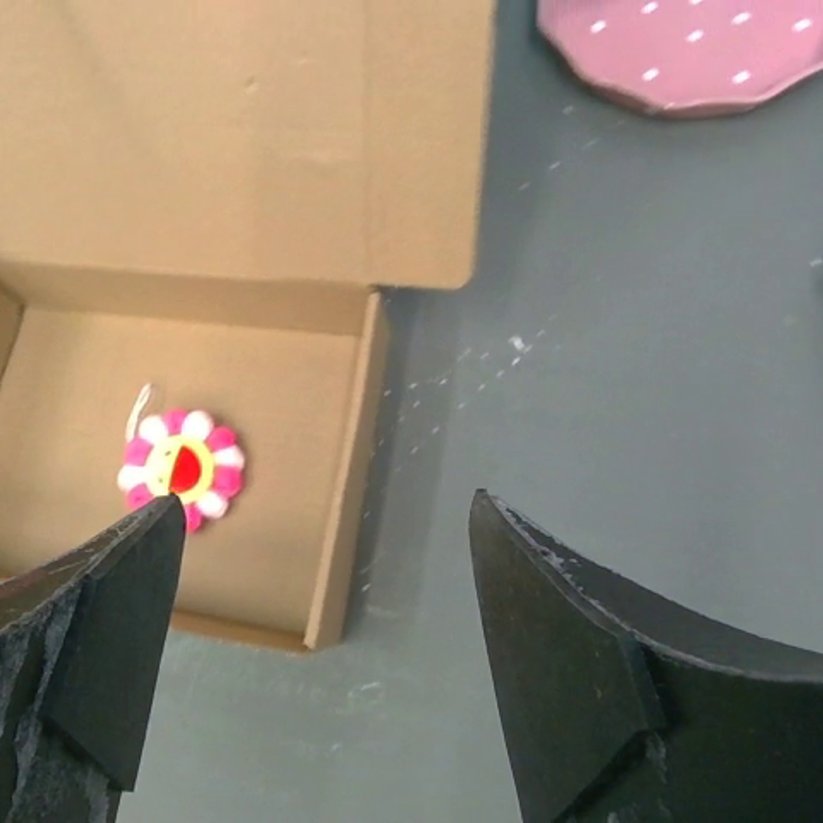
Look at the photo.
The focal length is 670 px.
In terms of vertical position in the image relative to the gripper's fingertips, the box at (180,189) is further up.
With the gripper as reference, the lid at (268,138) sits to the left.
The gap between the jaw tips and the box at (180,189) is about 24.9 cm.
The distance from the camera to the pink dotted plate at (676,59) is 41.3 cm.
